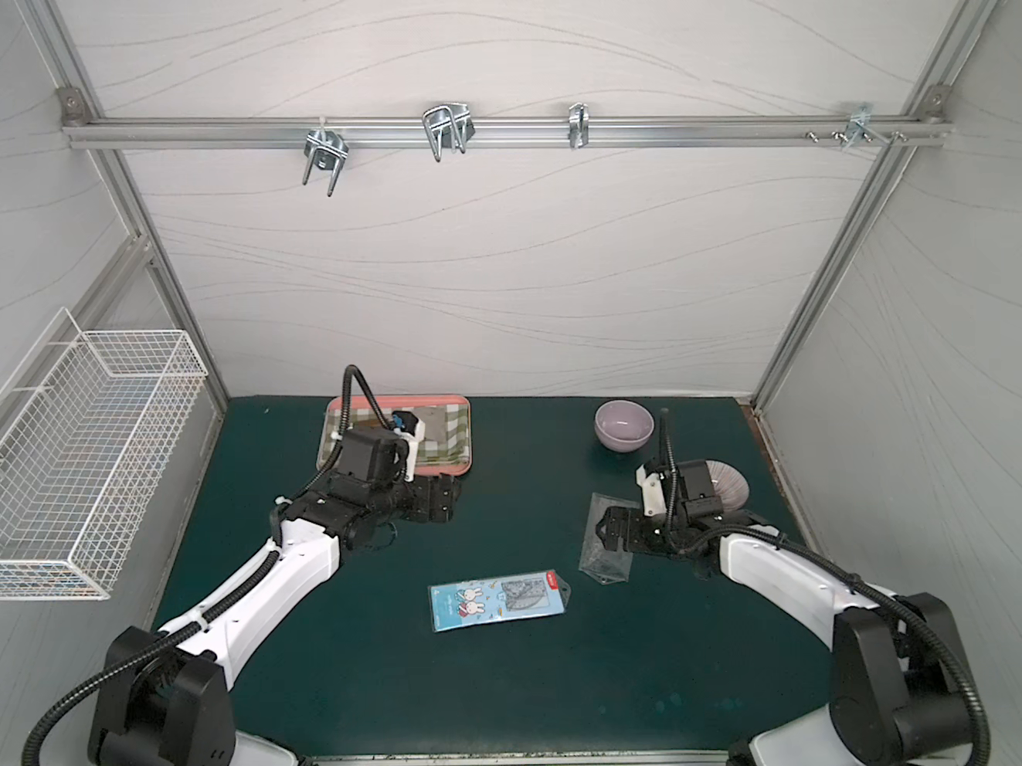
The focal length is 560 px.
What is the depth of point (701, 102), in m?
0.815
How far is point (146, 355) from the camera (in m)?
0.796
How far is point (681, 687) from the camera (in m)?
0.865
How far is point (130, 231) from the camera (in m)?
0.922
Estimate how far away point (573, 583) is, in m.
0.961
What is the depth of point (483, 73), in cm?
79.0
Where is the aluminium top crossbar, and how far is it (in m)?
(77, 131), 0.781 m
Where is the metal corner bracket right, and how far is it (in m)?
(860, 117), 0.778 m
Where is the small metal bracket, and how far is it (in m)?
(578, 133), 0.794 m
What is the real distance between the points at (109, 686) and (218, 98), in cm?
78.7
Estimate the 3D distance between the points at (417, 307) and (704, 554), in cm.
70.2
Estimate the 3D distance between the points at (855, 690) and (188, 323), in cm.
113.6
